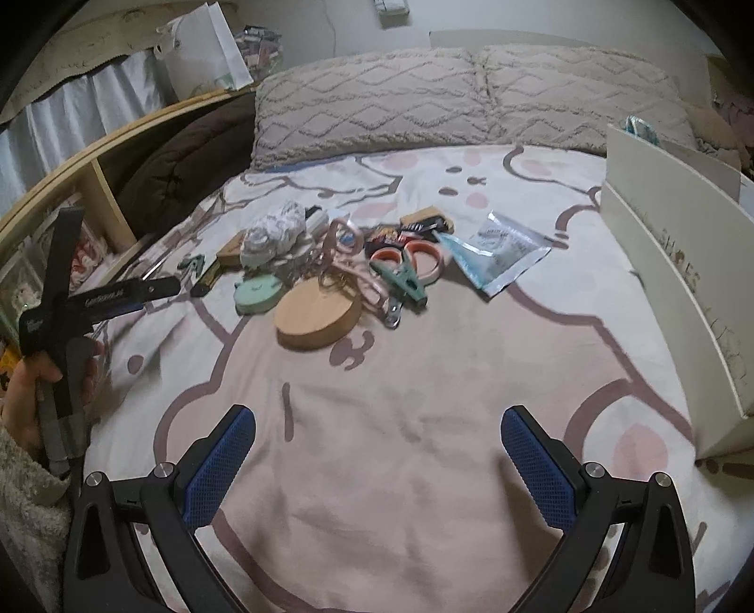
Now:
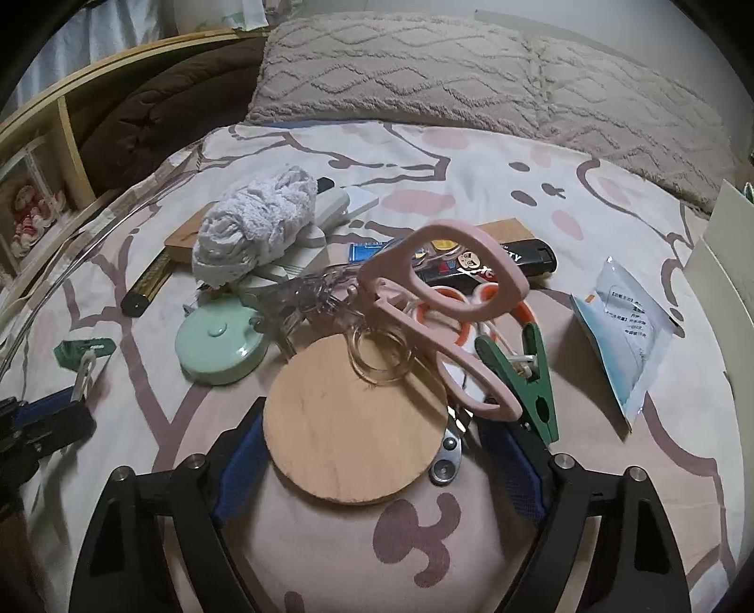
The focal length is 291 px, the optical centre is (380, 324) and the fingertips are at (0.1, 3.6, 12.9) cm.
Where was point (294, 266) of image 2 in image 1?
[297, 254]
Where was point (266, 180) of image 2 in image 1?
[276, 210]
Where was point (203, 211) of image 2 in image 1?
[238, 235]
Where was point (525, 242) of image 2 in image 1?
[430, 218]
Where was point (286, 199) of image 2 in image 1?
[288, 218]
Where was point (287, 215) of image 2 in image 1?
[289, 226]
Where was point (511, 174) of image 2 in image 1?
[445, 177]
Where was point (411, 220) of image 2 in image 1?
[366, 222]
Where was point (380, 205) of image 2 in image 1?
[351, 217]
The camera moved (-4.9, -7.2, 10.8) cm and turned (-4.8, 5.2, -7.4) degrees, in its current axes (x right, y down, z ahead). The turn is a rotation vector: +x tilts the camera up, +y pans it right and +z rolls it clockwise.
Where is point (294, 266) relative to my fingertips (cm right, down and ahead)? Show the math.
In image 1: (297, 254)
Lens distortion: too large to triangulate
Depth ≈ 15.0 cm
Right of the camera ≈ -4.6 cm
Down from the camera ≈ -3.1 cm
From the fingertips = (right, down, depth) - fingertips = (-4.6, -3.1, 15.0) - (0.1, 3.6, 12.9) = (-4.7, -6.7, 2.1) cm
Between the fingers? no
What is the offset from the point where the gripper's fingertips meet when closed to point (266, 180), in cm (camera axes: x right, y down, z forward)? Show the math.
In image 1: (276, 210)
Lens distortion: too large to triangulate
Depth ≈ 13.7 cm
Right of the camera ≈ -6.2 cm
Down from the camera ≈ -7.9 cm
From the fingertips = (right, down, depth) - fingertips = (-6.2, -7.9, 13.7) - (0.1, 3.6, 12.9) = (-6.3, -11.5, 0.8) cm
Between the fingers? no
